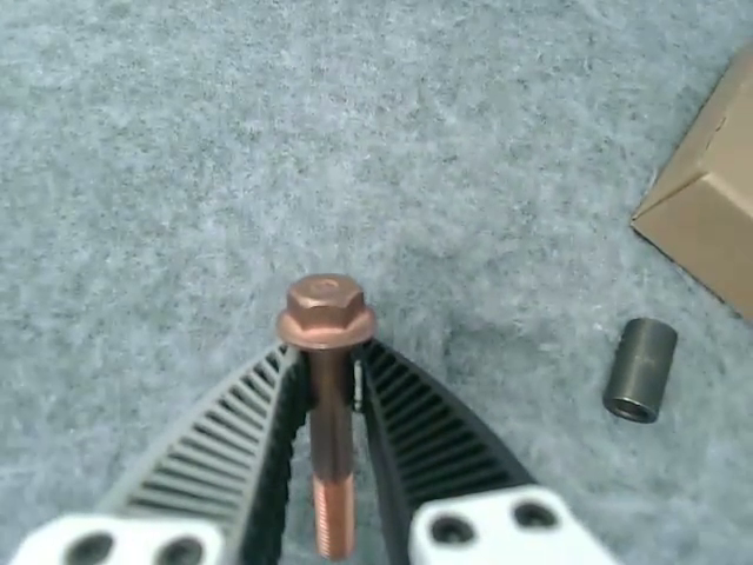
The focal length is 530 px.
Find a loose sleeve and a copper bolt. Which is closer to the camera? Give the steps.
Loose sleeve: at (641, 371), depth ≈ 18.8 cm
Copper bolt: at (327, 390), depth ≈ 12.0 cm
Depths: 12.0 < 18.8
Answer: copper bolt
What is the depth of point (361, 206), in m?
0.21
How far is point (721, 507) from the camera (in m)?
0.18
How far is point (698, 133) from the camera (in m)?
0.23
